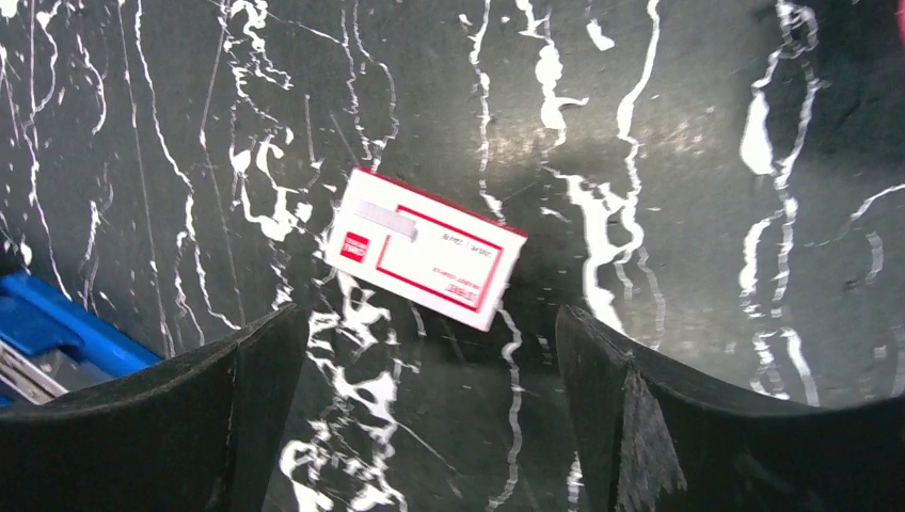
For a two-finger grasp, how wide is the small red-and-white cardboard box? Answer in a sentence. To grasp the small red-and-white cardboard box, the gripper must open about 4.2 cm.
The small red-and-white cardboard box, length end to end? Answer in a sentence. In real life, the small red-and-white cardboard box is about 7.2 cm long.
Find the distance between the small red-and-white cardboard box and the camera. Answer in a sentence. The camera sees the small red-and-white cardboard box at a depth of 18.3 cm.
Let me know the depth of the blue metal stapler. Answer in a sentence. Looking through the camera, the blue metal stapler is about 20.6 cm away.
